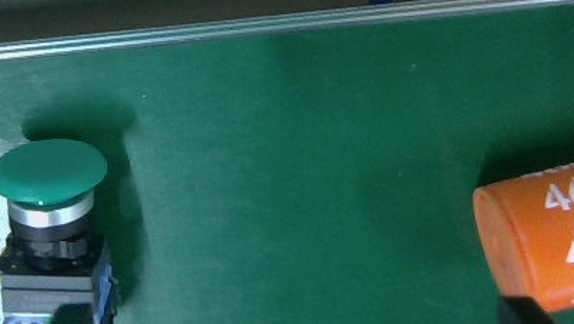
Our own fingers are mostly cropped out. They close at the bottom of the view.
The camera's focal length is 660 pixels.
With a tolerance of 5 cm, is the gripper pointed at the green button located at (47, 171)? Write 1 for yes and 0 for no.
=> 0
